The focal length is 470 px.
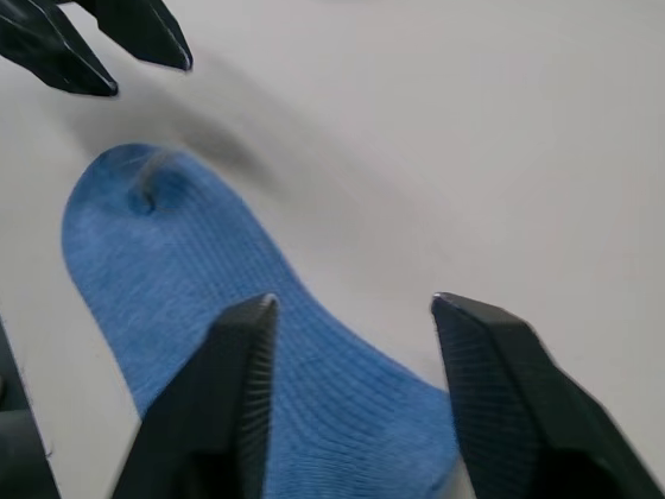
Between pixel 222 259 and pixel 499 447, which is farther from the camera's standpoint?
pixel 222 259

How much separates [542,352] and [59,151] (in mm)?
268

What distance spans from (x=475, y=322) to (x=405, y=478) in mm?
74

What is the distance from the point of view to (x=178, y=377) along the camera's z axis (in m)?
0.065

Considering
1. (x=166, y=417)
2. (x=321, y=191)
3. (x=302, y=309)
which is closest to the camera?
(x=166, y=417)

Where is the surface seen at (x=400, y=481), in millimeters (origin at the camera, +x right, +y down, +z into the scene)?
(19, 66, 130)

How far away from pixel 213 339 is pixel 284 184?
15.3 cm

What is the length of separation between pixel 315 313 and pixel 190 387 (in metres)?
0.104

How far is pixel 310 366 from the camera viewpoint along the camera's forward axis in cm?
15.5

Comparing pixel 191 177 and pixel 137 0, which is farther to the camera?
pixel 191 177

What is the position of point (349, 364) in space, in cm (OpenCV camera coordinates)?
(0.6, 3.8, 15.4)

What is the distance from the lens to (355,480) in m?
0.133

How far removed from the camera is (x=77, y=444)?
0.509 feet

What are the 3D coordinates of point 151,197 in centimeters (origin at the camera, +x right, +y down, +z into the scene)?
(-8.5, -2.4, 21.3)

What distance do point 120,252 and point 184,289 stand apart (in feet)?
0.133

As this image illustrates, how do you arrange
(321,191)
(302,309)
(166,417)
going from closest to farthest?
(166,417) < (302,309) < (321,191)

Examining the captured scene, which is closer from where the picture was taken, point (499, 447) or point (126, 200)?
point (499, 447)

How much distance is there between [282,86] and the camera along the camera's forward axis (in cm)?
26.6

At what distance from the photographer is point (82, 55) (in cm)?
15.2

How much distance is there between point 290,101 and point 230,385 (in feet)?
0.715

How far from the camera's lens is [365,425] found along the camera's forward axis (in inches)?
5.58

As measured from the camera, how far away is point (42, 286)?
7.76 inches

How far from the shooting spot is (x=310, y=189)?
0.214 metres
